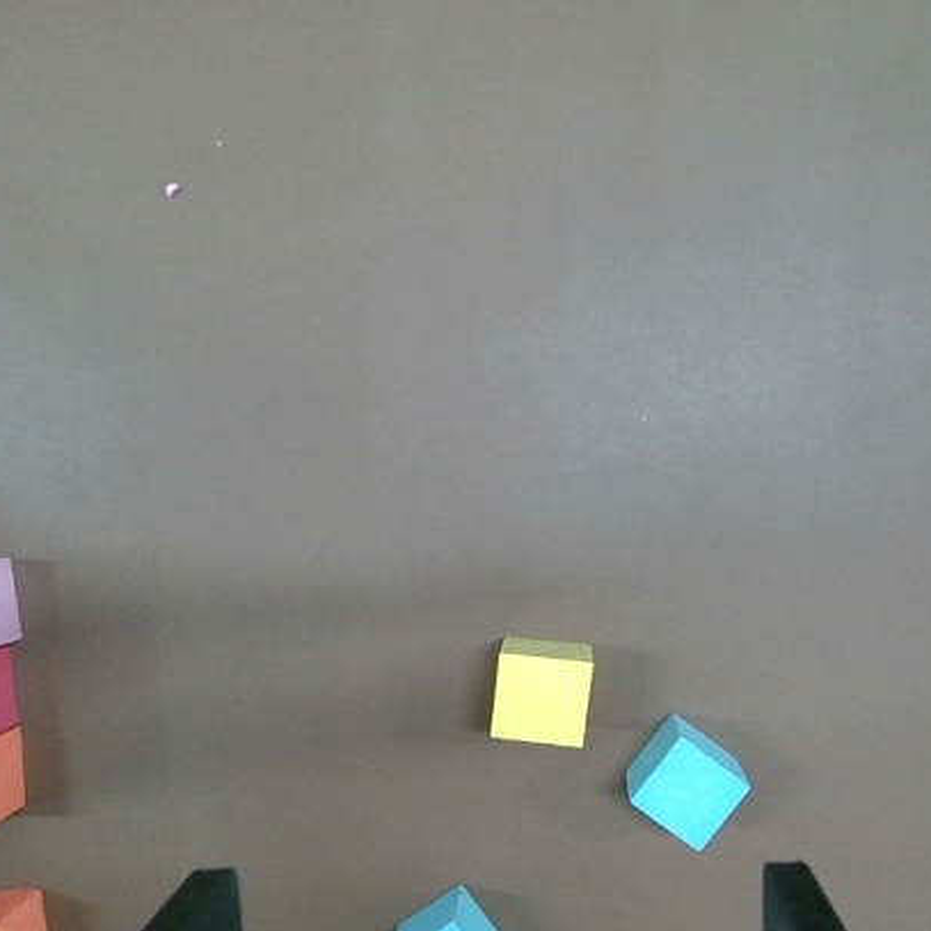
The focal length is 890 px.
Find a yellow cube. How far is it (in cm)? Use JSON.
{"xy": [540, 707], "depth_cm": 59.4}
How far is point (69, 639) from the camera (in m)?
0.65
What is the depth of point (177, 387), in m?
0.63
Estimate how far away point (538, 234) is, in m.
0.62
